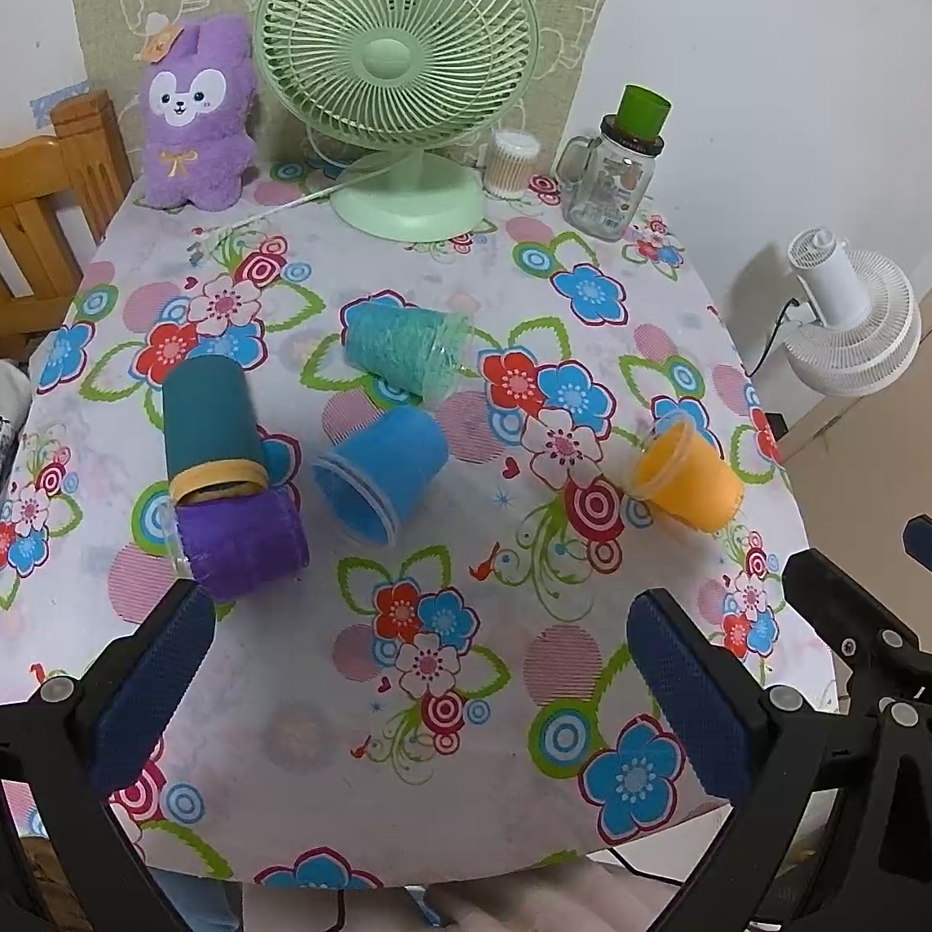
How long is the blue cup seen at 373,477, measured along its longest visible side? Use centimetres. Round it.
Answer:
close to 9 centimetres
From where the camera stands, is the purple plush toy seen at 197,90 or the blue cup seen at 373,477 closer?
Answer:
The blue cup is closer.
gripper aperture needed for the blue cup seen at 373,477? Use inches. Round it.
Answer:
2 inches
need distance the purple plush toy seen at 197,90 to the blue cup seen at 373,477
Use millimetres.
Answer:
Looks like 442 millimetres.
